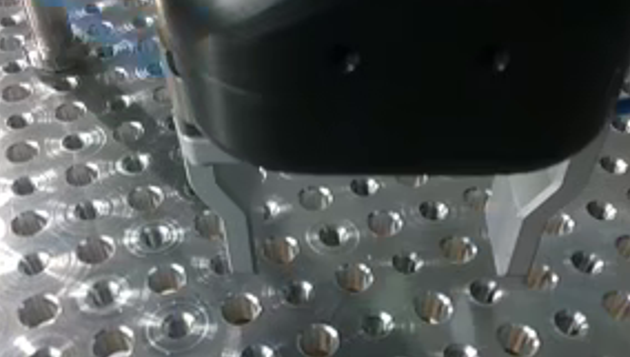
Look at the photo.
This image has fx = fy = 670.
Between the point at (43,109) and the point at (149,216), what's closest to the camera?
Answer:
The point at (149,216)
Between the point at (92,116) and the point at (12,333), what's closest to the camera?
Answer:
The point at (12,333)
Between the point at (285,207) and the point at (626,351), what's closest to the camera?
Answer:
The point at (626,351)
